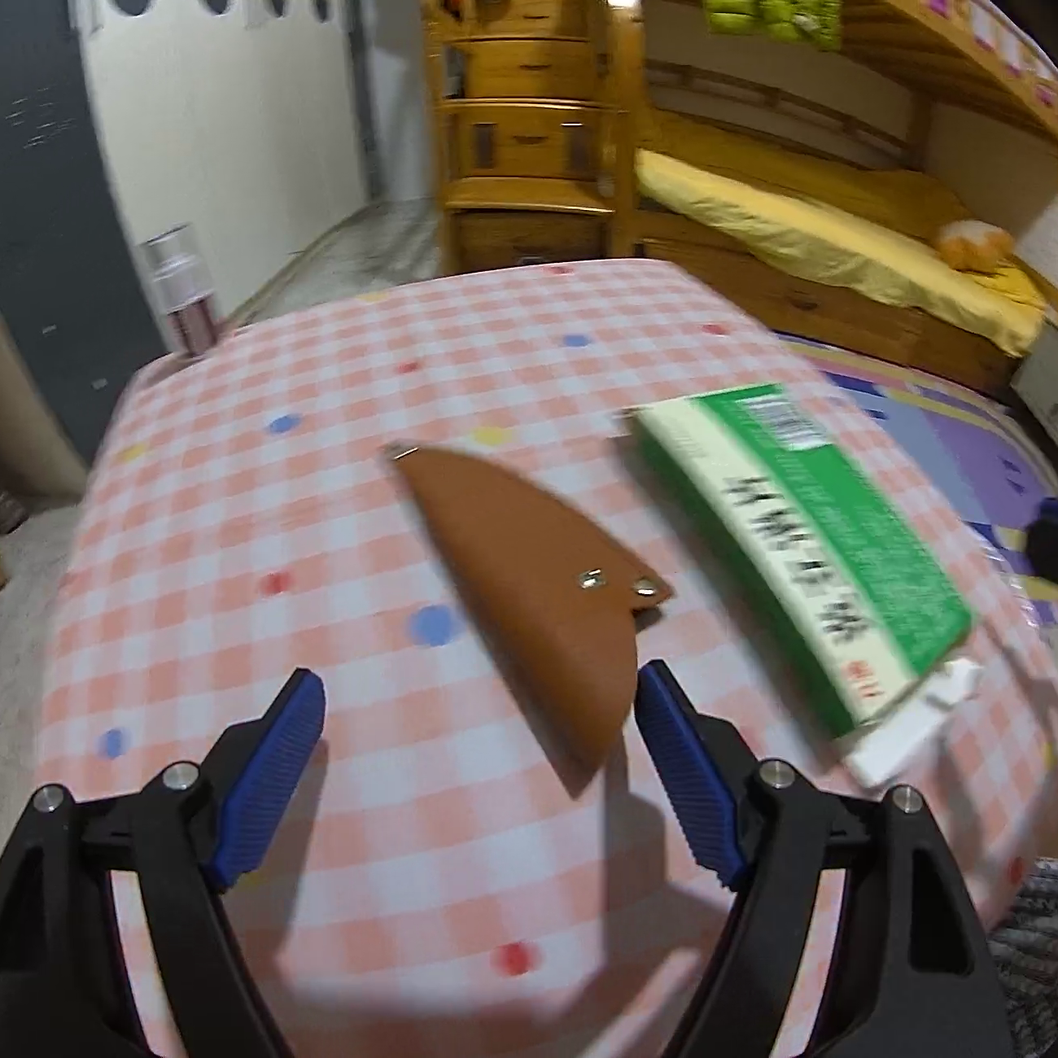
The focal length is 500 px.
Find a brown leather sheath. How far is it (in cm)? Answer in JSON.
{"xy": [537, 603], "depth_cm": 13.8}
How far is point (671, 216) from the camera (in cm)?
94.4
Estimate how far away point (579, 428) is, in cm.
21.1
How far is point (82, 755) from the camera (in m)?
0.126
